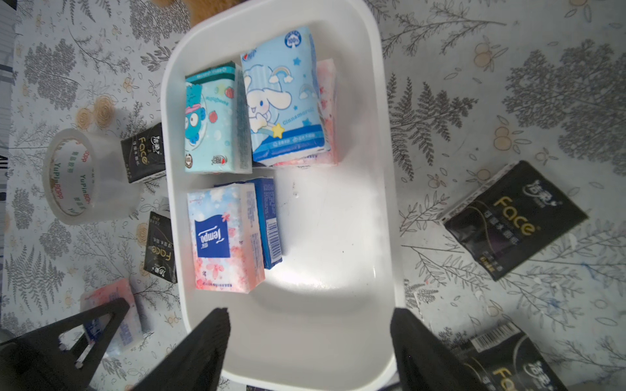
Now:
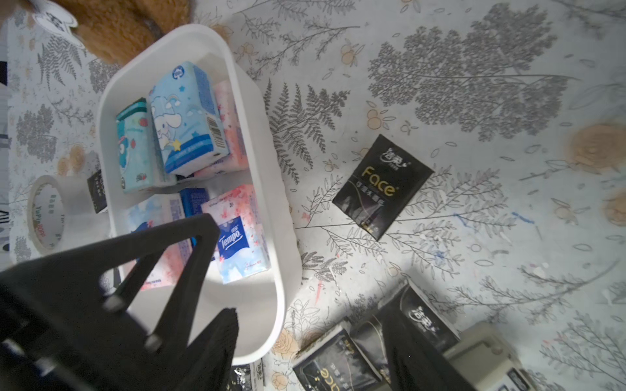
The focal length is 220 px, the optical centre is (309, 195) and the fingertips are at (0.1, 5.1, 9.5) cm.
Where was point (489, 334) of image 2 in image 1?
out of view
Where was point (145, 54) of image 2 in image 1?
[250, 6]
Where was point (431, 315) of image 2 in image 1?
[550, 373]
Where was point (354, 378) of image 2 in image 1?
out of view
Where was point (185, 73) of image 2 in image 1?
[302, 42]
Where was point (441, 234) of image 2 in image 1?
[561, 281]
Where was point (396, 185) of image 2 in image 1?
[538, 224]
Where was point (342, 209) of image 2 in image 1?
[457, 237]
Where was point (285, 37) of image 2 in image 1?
[402, 19]
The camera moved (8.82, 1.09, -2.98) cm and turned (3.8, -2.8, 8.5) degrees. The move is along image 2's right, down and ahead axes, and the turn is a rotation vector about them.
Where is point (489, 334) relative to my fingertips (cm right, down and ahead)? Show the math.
Match in image 1: out of view, so can't triangulate
Estimated depth ≈ 15.6 cm
Right of the camera ≈ 12.8 cm
Down from the camera ≈ 9.2 cm
From the fingertips = (right, down, depth) - fingertips = (12.8, 9.2, 15.6) - (0.1, 5.1, 9.5) = (12.7, 4.1, 6.1) cm
Would closing now pinch that exact spot? no
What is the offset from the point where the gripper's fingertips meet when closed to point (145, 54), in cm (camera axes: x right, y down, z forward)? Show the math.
Match in image 1: (250, 6)
Lens distortion: small
Corrected for the turn = (250, 6) rotated by (-3.8, 2.8, -8.5) degrees = (240, 41)
Shift in x = 240 - 145 = 95 px
Pixels from centre = 240 - 309 = -69 px
Depth = (focal length * move right - pixels from centre * move ahead) / shift = (220 * 8.82 - (-69) * (-2.98)) / 95 = (1940.4 - 205.62) / 95 = 1734.78 / 95 = 18.3 cm
Right of the camera ≈ -13.8 cm
Down from the camera ≈ -11.0 cm
From the fingertips = (right, down, depth) - fingertips = (-13.8, -11.0, 18.3) - (0.1, 5.1, 9.5) = (-13.9, -16.1, 8.8) cm
Would closing now pinch that exact spot? no
